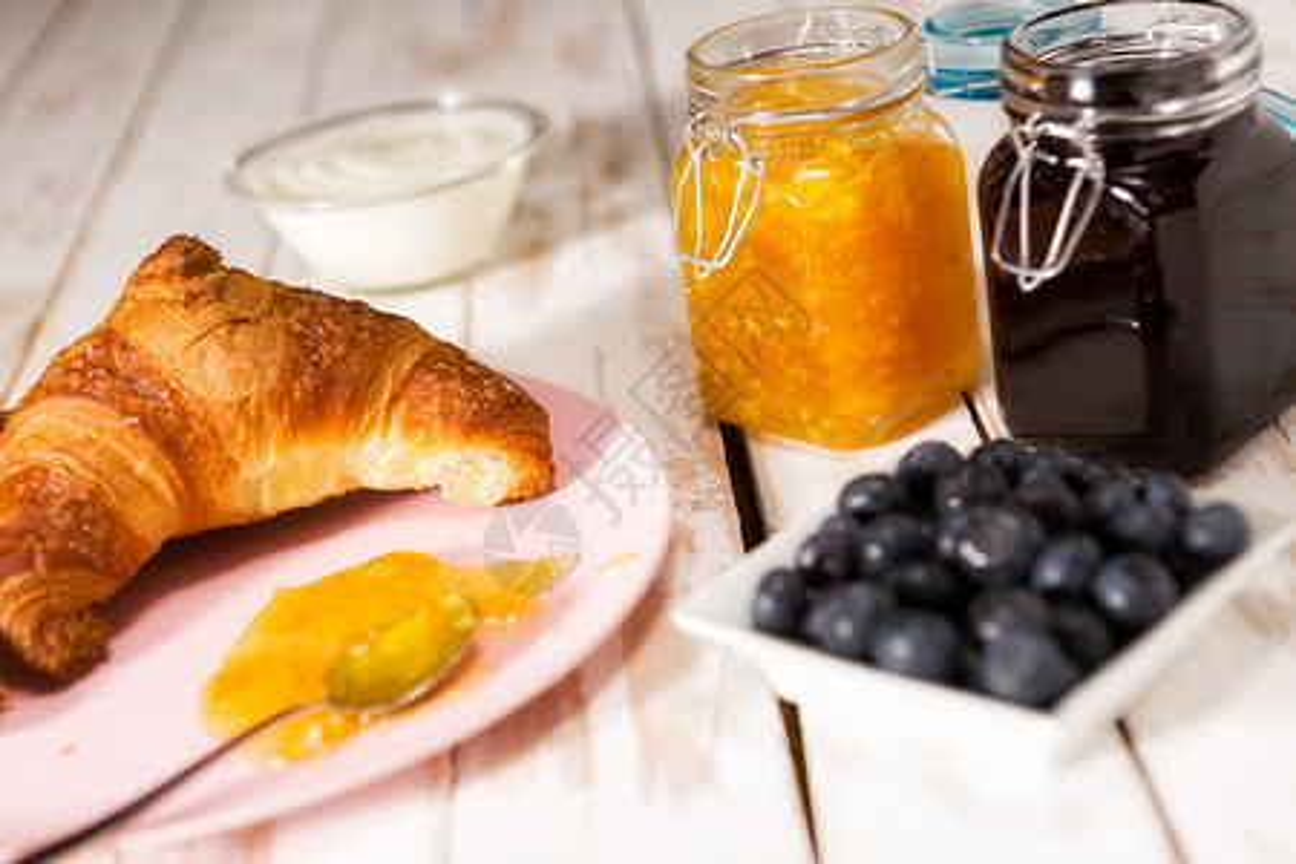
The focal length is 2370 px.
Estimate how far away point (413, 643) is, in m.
0.43
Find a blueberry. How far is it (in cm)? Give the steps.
Pixel: (1026, 669)
Edge pixels: (977, 666), (1078, 672)
Size in pixels = √((1078 - 977)² + (672 - 666)²) = 101 px
Real size ≈ 1.6 cm
Depth = focal length × real size / size in pixels = 2370 × 1.6 / 101 = 37.5 cm
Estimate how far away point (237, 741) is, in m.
0.42
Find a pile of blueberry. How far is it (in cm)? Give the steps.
Pixel: (995, 568)
Edge pixels: (753, 603), (1248, 534)
Size in pixels = √((1248 - 753)² + (603 - 534)²) = 500 px
Real size ≈ 8.5 cm
Depth = focal length × real size / size in pixels = 2370 × 8.5 / 500 = 40.3 cm
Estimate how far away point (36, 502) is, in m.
0.47
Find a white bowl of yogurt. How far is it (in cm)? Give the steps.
Pixel: (396, 188)
Edge pixels: (243, 197), (525, 168)
Size in pixels = √((525 - 243)² + (197 - 168)²) = 283 px
Real size ≈ 7.6 cm
Depth = focal length × real size / size in pixels = 2370 × 7.6 / 283 = 63.6 cm
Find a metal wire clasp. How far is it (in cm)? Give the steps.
Pixel: (1064, 214)
Edge pixels: (1023, 289), (1069, 125)
Size in pixels = √((1069 - 1023)² + (289 - 125)²) = 170 px
Real size ≈ 3.3 cm
Depth = focal length × real size / size in pixels = 2370 × 3.3 / 170 = 46.0 cm
